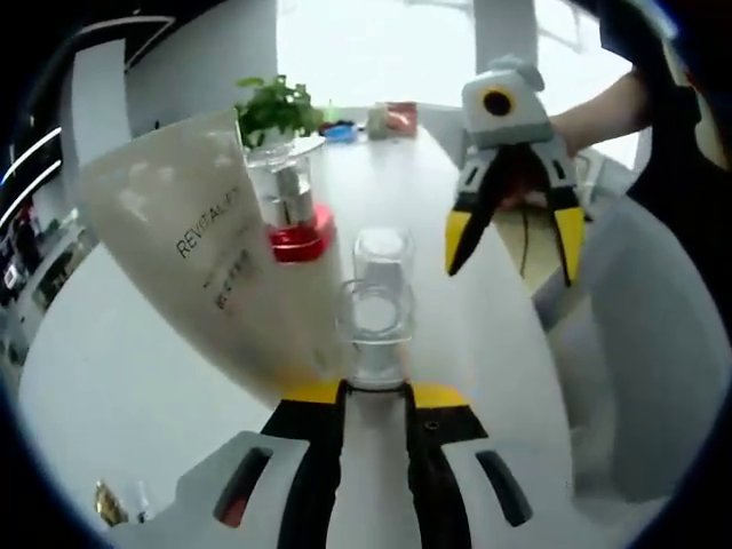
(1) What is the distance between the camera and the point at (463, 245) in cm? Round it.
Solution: 16 cm
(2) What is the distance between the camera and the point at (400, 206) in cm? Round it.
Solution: 42 cm
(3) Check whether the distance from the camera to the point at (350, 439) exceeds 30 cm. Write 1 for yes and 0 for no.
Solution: 0
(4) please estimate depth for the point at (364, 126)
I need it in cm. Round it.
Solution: 122 cm
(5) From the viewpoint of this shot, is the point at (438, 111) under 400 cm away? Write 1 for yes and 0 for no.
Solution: 1
